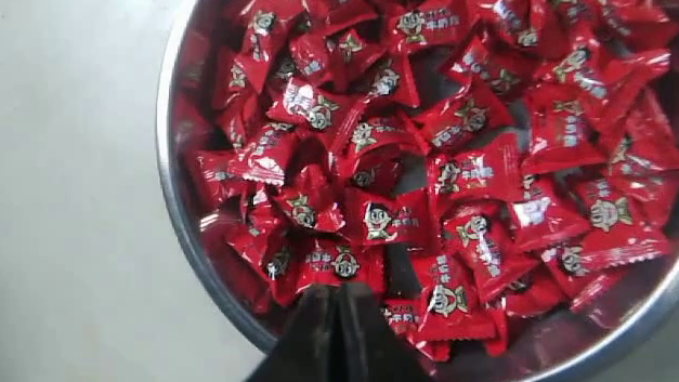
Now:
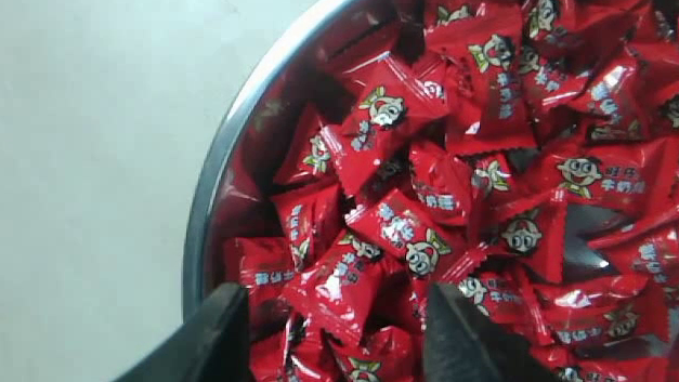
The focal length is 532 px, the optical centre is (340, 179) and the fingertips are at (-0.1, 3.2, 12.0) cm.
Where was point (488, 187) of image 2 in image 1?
[349, 52]
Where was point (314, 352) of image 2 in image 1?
[266, 211]
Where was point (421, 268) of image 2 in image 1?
[321, 124]
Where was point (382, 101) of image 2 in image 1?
[260, 17]
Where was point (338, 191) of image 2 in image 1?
[255, 94]
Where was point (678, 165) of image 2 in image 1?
out of view
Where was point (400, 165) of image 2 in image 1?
[292, 63]
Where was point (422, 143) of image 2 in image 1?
[297, 38]
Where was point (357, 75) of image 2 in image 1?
[248, 12]
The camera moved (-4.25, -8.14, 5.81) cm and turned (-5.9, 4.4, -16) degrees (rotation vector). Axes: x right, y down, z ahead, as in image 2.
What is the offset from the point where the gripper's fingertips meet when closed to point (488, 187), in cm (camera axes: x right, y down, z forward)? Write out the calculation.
Same point in image 1: (349, 52)
Lens distortion: small
With the camera's turn undone = (349, 52) rotated by (5.9, -4.4, 16) degrees = (352, -5)
Parallax in y = -5 − 187 = -192 px
Pixels from centre = -5 − 179 = -184 px
Depth = (focal length × move down − pixels from centre × move ahead) / parallax = (532 × (-8.14) − (-184) × 5.81) / (-192) = (-4330.48 − (-1069.04)) / (-192) = -3261.44 / (-192) = 17.0 cm
Right of the camera = (x − centre x) × depth / focal length = (488 − 340) × 17.0 / 532 = 4.7 cm
Down from the camera = (y − centre y) × depth / focal length = (187 − 179) × 17.0 / 532 = 0.3 cm
Offset = (right, down, depth) − fingertips = (4.7, 0.3, 17.0) − (-0.1, 3.2, 12.0) = (4.8, -2.9, 5.0) cm
Would the fingertips close on that exact spot? no
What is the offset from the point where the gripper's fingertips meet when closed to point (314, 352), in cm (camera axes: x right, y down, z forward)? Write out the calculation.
Same point in image 1: (266, 211)
Lens distortion: small
With the camera's turn undone = (266, 211) rotated by (5.9, -4.4, 16) degrees = (226, 129)
Parallax in y = 129 − 352 = -223 px
Pixels from centre = 129 − 179 = -50 px
Depth = (focal length × move down − pixels from centre × move ahead) / parallax = (532 × (-8.14) − (-50) × 5.81) / (-223) = (-4330.48 − (-290.5)) / (-223) = -4039.98 / (-223) = 18.1 cm
Right of the camera = (x − centre x) × depth / focal length = (314 − 340) × 18.1 / 532 = -0.9 cm
Down from the camera = (y − centre y) × depth / focal length = (352 − 179) × 18.1 / 532 = 5.9 cm
Offset = (right, down, depth) − fingertips = (-0.9, 5.9, 18.1) − (-0.1, 3.2, 12.0) = (-0.8, 2.7, 6.1) cm
Would the fingertips close on that exact spot? no
